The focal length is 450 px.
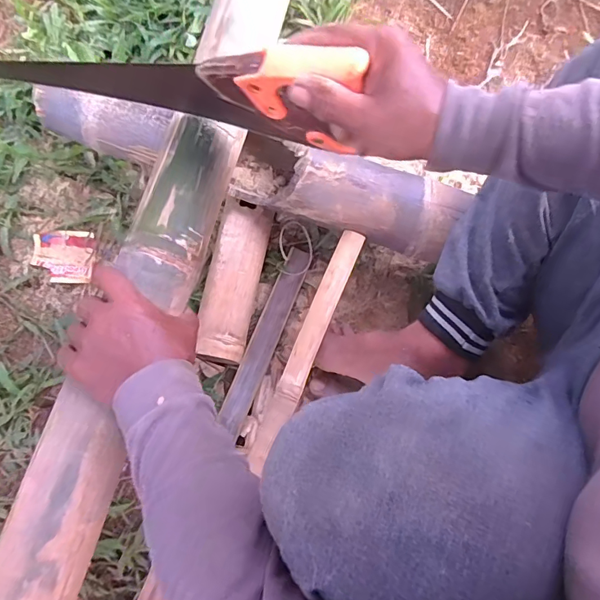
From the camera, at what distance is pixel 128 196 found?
0.673 meters

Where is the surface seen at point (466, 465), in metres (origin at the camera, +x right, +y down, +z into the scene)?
(0.074, 0.073, 0.194)

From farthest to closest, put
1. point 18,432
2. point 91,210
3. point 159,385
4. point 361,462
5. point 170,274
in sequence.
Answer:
point 91,210, point 18,432, point 170,274, point 159,385, point 361,462

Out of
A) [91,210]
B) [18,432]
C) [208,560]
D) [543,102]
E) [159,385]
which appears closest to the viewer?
[208,560]

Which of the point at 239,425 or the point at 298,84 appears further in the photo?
the point at 239,425

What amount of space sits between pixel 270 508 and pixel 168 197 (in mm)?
325

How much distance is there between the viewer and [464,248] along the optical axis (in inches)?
19.17

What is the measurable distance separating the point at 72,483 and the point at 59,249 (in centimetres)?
38.0

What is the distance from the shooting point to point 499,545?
7.34 inches

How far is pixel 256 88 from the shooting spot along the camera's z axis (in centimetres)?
35.1

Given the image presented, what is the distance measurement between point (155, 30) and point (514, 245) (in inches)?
25.33

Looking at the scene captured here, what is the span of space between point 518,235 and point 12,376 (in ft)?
2.125

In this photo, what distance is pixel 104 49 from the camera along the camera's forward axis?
722 mm

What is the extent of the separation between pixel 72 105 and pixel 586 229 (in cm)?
58.6

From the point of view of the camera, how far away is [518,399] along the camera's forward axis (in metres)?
0.291

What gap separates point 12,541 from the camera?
1.251ft

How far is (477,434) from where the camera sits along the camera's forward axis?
8.38 inches

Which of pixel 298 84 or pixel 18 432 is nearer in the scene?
pixel 298 84

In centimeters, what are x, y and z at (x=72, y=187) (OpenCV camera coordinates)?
(-34.5, -17.0, 68.8)

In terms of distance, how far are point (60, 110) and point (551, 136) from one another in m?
0.550

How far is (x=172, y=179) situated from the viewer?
45.3 cm

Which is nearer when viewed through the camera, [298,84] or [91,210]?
[298,84]

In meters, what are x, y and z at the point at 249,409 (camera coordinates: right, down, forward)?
(-0.069, 0.149, 0.603)
